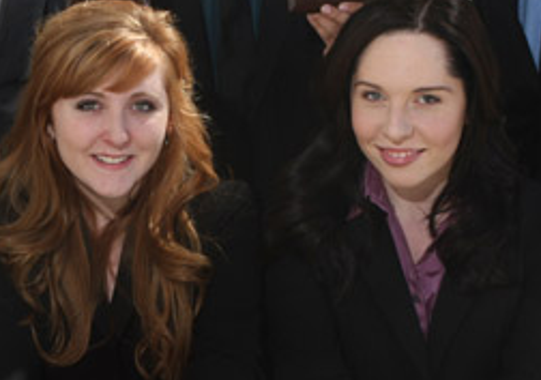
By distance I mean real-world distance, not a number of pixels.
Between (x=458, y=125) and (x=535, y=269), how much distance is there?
385 millimetres

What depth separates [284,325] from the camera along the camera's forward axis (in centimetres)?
312

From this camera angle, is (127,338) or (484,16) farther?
(484,16)

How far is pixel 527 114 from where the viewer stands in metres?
3.93

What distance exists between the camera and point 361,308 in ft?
9.99

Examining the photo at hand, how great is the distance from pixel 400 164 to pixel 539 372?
587 millimetres

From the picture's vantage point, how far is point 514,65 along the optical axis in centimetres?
395

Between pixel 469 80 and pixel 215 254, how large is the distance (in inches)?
28.8

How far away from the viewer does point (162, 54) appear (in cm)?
308

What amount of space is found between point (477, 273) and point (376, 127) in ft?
1.34

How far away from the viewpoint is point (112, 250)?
318cm

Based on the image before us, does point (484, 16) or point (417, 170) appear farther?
point (484, 16)

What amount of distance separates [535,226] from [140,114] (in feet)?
3.17

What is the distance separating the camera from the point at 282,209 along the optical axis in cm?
314

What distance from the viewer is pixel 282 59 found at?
401 cm

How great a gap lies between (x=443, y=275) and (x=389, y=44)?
56 centimetres

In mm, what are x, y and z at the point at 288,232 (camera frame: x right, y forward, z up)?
(43, 3101, -103)

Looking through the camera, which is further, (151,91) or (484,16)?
(484,16)

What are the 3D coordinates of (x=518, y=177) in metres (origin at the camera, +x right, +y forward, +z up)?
(0.59, 3.14, 0.03)

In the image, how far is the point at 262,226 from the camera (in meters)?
3.18

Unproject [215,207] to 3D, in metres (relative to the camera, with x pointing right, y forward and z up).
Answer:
(-0.14, 3.19, -0.04)
